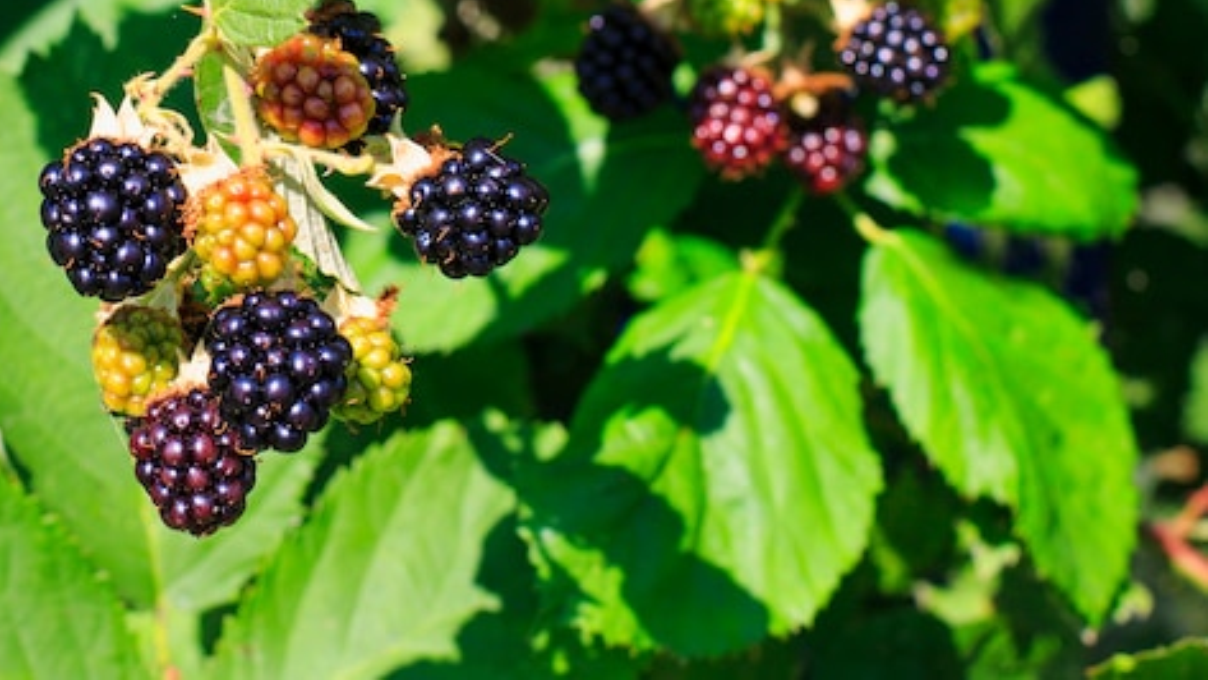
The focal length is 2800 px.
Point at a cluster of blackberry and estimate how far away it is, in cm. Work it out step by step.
Position in the image: (249, 264)
Endpoints: (126, 423), (407, 90)
Size in the image = √((407 − 126)² + (423 − 90)²) = 436 px
Real size ≈ 5.4 cm
Distance = focal length × real size ÷ size in the image = 2800 × 5.4 ÷ 436 = 34.7 cm
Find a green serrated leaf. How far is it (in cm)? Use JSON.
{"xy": [24, 323], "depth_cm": 43.4}
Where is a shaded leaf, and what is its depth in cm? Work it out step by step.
Position in the image: (1007, 405)
Endpoints: (884, 236), (1124, 573)
Size in the image = √((1124 − 884)² + (573 − 236)²) = 414 px
Real size ≈ 6.8 cm
Distance = focal length × real size ÷ size in the image = 2800 × 6.8 ÷ 414 = 46.0 cm
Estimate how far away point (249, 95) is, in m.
0.355
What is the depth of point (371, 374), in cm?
35.0
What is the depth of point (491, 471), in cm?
44.3
